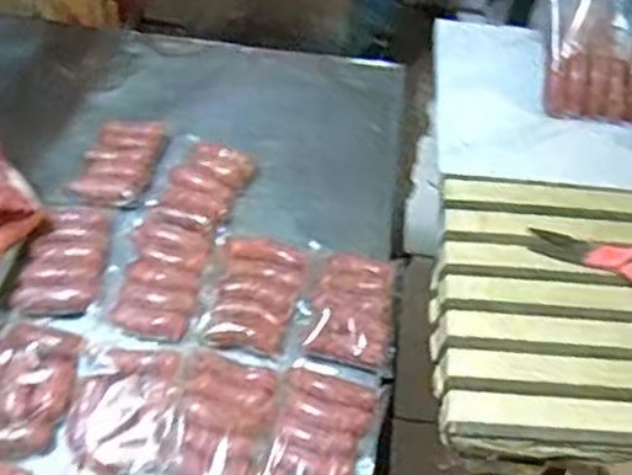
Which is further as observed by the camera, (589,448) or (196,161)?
(196,161)

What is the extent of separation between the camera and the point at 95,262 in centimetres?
82.9

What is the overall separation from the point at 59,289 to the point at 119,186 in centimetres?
14.7

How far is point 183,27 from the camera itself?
2064mm

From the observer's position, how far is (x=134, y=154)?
917 millimetres

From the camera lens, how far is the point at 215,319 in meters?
0.802

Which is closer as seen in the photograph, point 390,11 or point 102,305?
point 102,305

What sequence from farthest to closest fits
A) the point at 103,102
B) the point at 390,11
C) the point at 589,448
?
the point at 390,11 > the point at 103,102 > the point at 589,448

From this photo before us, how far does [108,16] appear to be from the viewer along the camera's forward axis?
1741mm

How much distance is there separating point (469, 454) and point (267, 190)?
401mm

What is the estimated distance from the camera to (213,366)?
763 mm

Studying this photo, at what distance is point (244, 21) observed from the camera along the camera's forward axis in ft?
7.090

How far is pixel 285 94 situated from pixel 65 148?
29.2 centimetres

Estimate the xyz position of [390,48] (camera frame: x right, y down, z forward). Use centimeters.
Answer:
(18.6, -47.3, 189.1)

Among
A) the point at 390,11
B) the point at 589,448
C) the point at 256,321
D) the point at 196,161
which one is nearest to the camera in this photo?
the point at 589,448

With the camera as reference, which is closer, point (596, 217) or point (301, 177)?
point (596, 217)

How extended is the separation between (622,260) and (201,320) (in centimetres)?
45.0

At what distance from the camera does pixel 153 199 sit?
890 millimetres

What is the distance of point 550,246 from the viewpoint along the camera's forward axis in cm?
82.0

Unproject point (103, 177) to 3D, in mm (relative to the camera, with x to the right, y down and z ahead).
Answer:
(-245, -70, 902)

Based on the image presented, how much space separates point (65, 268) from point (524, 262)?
0.483m

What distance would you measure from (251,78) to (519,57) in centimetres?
36.5

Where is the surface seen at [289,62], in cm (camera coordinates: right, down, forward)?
(-3.8, -24.9, 108.3)
